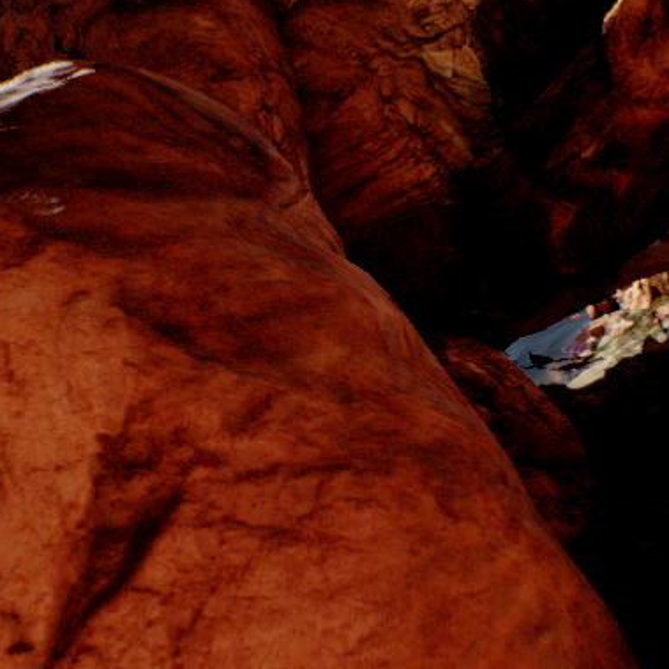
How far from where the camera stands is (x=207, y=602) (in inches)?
237

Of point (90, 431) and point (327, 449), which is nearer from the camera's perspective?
point (90, 431)

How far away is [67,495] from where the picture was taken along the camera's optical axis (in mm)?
6351

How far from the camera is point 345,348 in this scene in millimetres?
8804

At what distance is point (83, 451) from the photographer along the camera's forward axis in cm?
656

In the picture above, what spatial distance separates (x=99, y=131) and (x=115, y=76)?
173cm

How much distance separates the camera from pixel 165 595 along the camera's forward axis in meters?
5.96

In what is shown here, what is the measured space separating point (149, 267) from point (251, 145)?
249 inches

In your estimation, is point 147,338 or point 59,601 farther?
point 147,338

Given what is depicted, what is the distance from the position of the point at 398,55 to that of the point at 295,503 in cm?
1960

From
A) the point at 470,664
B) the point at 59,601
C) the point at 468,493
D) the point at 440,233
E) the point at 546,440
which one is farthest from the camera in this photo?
the point at 440,233

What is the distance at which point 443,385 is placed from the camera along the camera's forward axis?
32.9 ft

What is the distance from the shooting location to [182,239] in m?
8.39

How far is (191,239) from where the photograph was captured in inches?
332

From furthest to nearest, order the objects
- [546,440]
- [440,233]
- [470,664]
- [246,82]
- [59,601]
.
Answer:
1. [440,233]
2. [246,82]
3. [546,440]
4. [470,664]
5. [59,601]

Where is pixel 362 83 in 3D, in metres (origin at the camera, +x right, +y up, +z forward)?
(0.95, 9.09, 20.53)

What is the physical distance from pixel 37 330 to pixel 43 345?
8.9 inches

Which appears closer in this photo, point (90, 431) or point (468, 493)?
point (90, 431)

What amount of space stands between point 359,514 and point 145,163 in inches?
297

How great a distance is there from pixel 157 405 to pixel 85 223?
122 inches

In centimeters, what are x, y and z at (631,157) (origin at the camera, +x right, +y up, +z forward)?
(806, 485, 1613)

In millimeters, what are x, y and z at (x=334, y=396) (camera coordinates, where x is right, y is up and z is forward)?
(-28, -872, 8045)

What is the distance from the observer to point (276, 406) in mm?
7403
